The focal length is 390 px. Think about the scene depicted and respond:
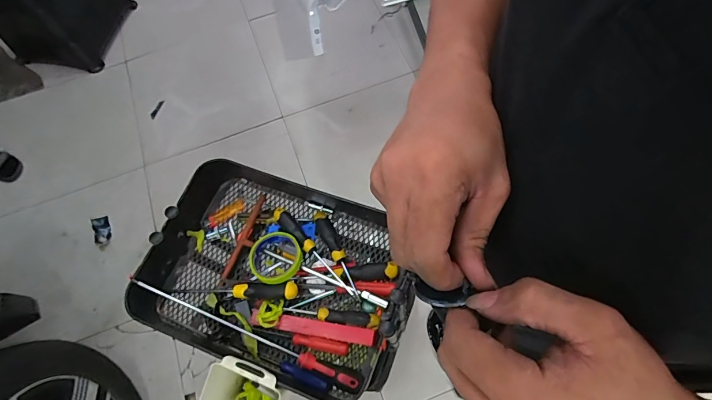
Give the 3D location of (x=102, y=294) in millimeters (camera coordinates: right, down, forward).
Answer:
(-929, 349, 1491)

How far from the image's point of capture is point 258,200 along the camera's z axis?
75.9cm

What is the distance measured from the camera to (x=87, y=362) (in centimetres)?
112.3

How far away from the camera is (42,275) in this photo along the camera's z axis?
1.486 metres

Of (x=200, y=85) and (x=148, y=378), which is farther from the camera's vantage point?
(x=200, y=85)

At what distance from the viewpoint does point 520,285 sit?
0.196 m

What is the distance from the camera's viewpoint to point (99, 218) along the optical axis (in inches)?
62.42

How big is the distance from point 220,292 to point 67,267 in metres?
1.158

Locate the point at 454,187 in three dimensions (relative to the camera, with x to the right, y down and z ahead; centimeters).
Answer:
(4.9, -0.6, 19.1)

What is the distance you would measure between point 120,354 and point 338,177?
96.0 centimetres

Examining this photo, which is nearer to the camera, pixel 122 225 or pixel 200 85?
pixel 122 225

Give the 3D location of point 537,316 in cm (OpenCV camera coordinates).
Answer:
(8.7, 5.6, 18.3)

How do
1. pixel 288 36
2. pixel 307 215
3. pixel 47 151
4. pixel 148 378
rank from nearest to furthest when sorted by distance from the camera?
pixel 307 215
pixel 288 36
pixel 148 378
pixel 47 151

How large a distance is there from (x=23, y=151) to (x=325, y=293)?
183.5 cm

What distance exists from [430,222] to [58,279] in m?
1.737

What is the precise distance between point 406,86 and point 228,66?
85.7cm

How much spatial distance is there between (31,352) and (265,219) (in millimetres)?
757

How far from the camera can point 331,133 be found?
5.410 ft

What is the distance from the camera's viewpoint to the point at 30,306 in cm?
106.2

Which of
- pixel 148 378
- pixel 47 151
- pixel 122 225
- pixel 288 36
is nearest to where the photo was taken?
pixel 288 36

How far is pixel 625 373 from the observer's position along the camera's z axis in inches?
6.58

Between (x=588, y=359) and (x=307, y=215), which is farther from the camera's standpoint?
(x=307, y=215)

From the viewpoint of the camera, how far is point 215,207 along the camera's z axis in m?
0.789
